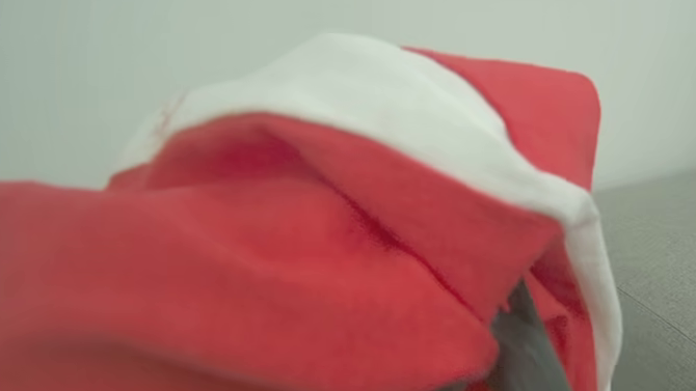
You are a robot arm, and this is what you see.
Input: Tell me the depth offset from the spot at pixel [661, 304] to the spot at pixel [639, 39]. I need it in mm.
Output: It's 190 mm deeper.
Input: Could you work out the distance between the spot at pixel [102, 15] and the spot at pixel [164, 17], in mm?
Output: About 42 mm apart.
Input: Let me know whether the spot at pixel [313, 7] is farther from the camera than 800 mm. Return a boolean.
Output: false
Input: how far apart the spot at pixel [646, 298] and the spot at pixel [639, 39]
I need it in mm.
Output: Somewhere around 388 mm.
